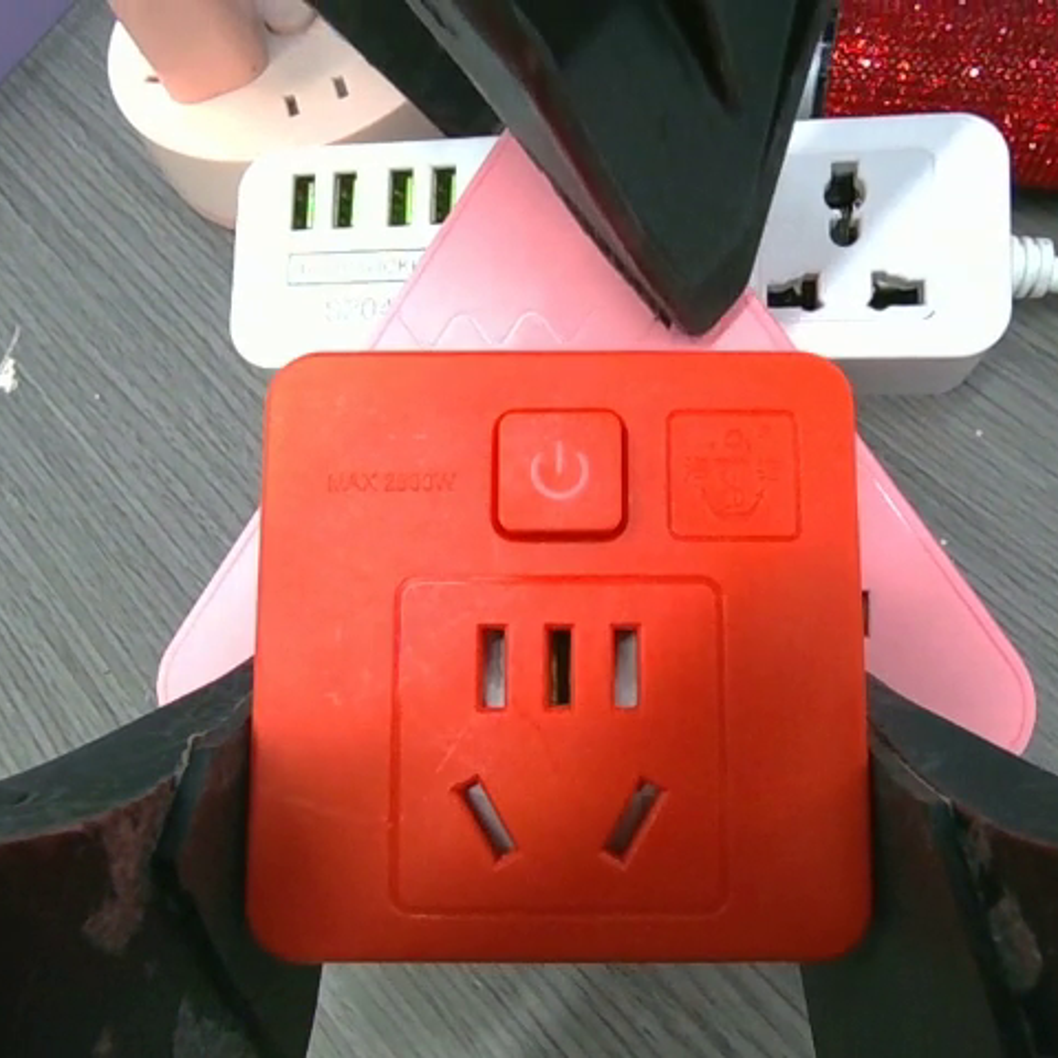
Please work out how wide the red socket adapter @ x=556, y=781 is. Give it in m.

0.061 metres

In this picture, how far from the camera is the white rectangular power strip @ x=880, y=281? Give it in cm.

18.4 centimetres

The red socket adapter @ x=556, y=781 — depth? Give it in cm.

9.4 centimetres

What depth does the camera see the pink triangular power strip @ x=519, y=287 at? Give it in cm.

15.9 centimetres

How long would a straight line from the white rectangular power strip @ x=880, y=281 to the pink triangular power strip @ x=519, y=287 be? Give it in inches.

2.9 inches

